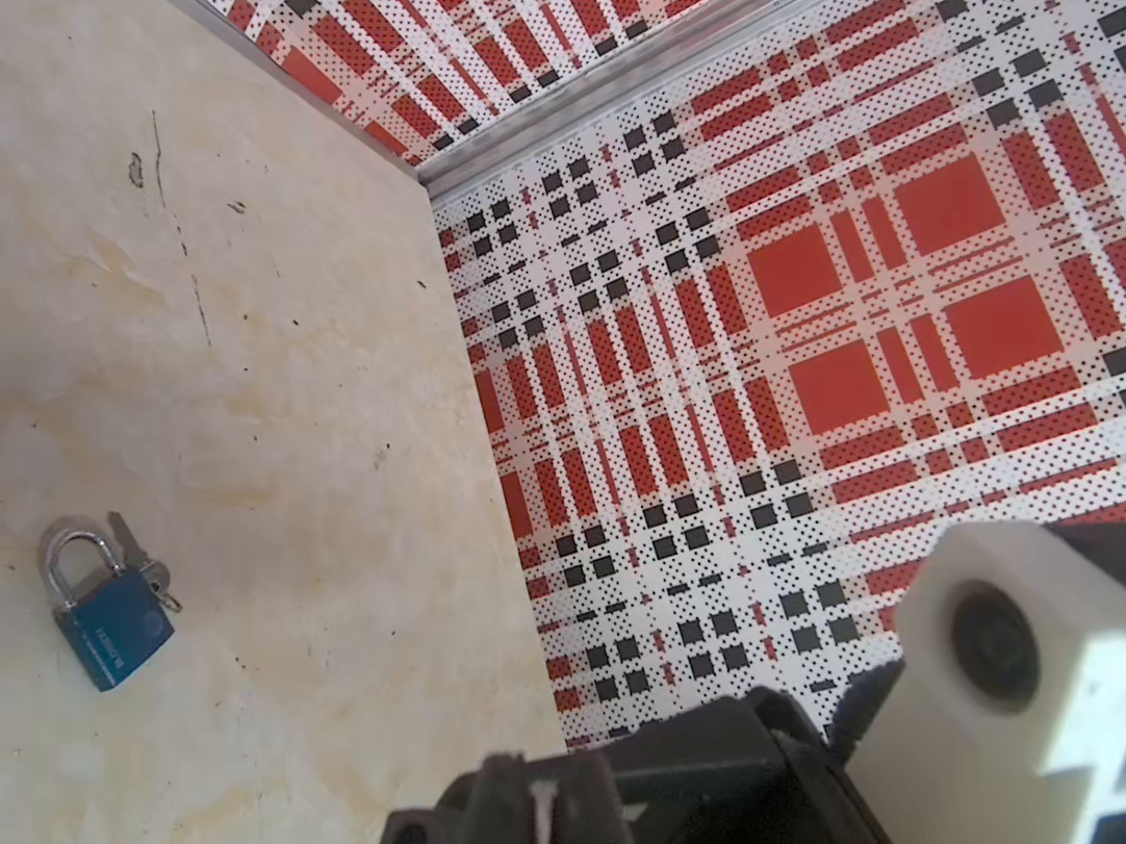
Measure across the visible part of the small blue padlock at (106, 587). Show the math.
Real span ≈ 6.5 cm
Edge pixels: (66, 519), (148, 657)
Apparent span = sqrt((148 - 66)^2 + (657 - 519)^2) = 161 px
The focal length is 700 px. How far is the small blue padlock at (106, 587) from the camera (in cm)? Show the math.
Distance = focal length * real span / apparent span = 700 * 6.5 / 161 = 28.3 cm
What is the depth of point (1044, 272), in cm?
60.8
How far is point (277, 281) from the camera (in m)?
0.49
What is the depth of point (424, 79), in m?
0.70
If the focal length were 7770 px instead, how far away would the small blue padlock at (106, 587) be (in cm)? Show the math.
Distance = focal length * real span / apparent span = 7770 * 6.5 / 161 = 313.7 cm
